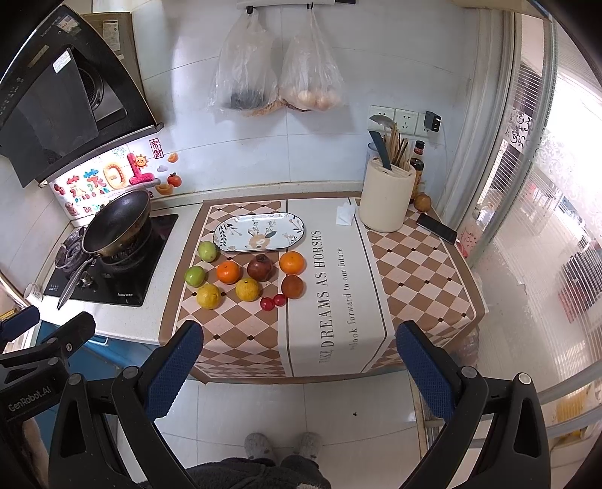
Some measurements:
(1) Tell me the distance between the camera and the point at <306, 157>. I need it in m. Just the number.
Solution: 0.767
(2) Which object has the greater depth, the point at <458, 179> or the point at <288, 61>?
Solution: point at <458, 179>
(3) What's the difference between how far the point at <221, 386> is and how far the point at <271, 433> is from the camera? I need it in m. Just the number.
Solution: 0.165
(4) Need depth of the point at <498, 222> from the camera. I need it in m. Just the number.
Solution: 0.576
(5) If you stretched a string from the point at <306, 157> straight to the point at <271, 433>, how long would it be? I need it in m. Just the number.
Solution: 1.279
